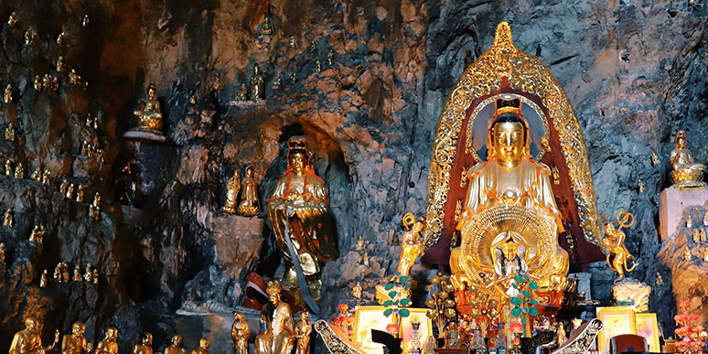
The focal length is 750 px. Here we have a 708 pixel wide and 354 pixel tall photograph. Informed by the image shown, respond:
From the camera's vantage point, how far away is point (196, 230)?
46.6 ft

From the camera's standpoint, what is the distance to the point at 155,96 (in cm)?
1446

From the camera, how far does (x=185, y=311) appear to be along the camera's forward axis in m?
13.2

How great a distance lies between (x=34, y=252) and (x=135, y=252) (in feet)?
7.63

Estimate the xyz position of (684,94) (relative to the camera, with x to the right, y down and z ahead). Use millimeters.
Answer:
(6282, -1567, 14027)

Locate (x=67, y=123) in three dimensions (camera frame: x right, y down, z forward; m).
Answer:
(-4.68, -0.87, 12.65)

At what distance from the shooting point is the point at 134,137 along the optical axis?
1419 cm

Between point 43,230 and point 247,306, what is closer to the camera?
point 43,230

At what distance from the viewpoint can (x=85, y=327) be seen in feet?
39.0

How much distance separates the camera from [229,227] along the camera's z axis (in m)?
14.2

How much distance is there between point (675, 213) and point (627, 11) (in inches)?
164

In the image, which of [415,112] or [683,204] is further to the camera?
[415,112]

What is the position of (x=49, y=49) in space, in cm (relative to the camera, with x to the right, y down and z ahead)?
(-491, -205, 1260)

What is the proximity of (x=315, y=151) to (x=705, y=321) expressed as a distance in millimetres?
8020

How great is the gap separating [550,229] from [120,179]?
7719 millimetres

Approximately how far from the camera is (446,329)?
948 centimetres

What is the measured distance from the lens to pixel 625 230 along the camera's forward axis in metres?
13.7

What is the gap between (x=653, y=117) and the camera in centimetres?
1407

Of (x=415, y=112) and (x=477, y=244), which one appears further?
(x=415, y=112)

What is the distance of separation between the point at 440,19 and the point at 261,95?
394 cm

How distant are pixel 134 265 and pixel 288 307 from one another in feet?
10.5
